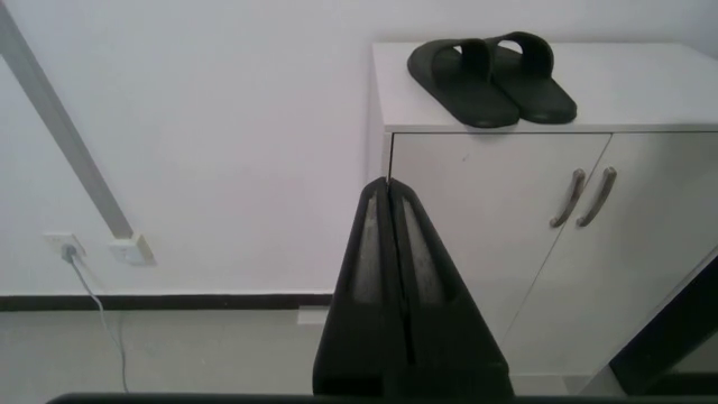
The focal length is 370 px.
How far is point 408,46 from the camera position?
1.990 ft

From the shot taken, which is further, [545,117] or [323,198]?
[323,198]

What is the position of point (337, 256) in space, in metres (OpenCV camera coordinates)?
(-0.048, 0.125, 0.918)

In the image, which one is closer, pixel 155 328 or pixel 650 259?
pixel 650 259

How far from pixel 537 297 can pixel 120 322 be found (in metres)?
1.111

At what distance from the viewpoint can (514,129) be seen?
0.412m

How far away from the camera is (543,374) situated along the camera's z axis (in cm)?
88.9

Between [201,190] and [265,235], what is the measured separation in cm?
18.8

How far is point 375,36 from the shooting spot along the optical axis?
633mm

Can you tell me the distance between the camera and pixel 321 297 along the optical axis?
1.081 metres

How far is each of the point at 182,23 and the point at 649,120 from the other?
2.284ft

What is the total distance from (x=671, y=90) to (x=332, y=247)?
2.386 feet

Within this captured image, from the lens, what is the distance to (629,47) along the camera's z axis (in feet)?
2.046

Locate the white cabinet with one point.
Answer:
(657, 92)

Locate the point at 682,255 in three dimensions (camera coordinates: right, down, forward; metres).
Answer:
(0.529, 0.079, 0.579)

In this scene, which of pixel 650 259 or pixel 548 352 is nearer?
pixel 650 259

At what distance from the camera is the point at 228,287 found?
1045 millimetres

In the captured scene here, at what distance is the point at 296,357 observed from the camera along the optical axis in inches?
39.94
